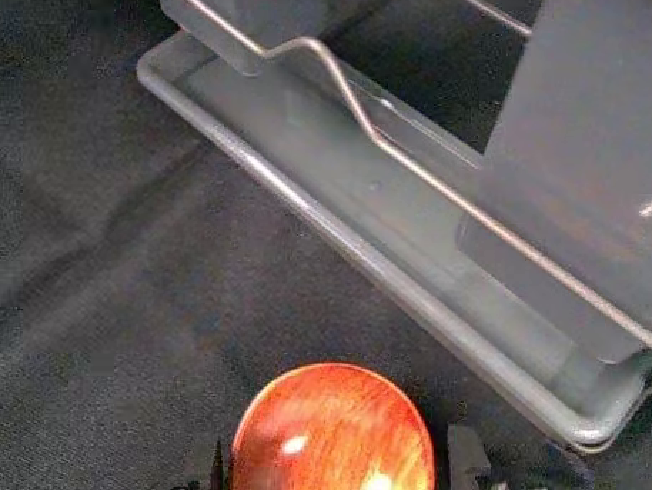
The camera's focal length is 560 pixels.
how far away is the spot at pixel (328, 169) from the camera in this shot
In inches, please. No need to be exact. roughly 9 inches
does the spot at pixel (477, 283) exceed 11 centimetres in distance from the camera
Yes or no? yes
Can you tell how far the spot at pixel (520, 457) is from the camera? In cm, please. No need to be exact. roughly 19 centimetres
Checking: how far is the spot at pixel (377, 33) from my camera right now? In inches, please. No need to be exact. roughly 11 inches
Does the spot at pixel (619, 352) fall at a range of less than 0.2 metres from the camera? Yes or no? yes
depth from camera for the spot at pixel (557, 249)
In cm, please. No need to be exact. roughly 15 centimetres
